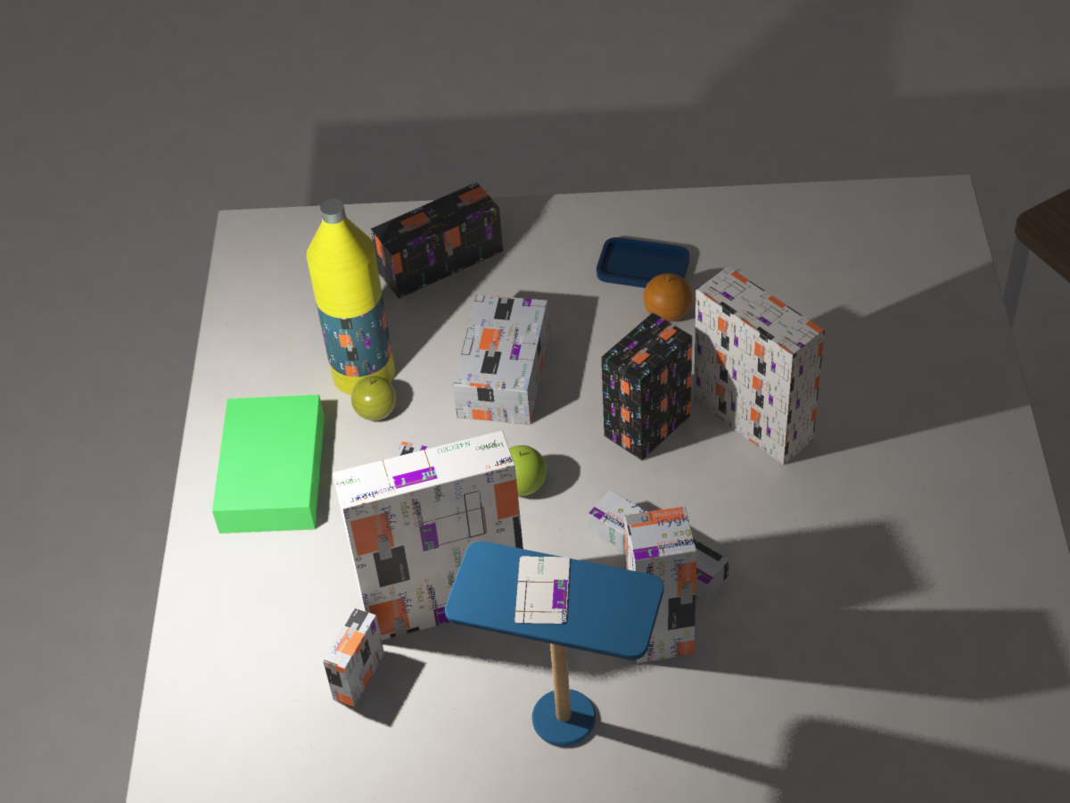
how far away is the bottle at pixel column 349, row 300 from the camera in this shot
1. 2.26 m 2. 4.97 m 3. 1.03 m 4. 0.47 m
1
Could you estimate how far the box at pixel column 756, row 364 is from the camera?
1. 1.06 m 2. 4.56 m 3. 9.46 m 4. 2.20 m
4
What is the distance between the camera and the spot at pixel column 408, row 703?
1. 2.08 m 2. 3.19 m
1
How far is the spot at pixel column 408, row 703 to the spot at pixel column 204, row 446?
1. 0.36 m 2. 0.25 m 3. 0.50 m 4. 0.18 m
3
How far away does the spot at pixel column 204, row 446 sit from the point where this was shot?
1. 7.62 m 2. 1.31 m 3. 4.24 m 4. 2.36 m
4
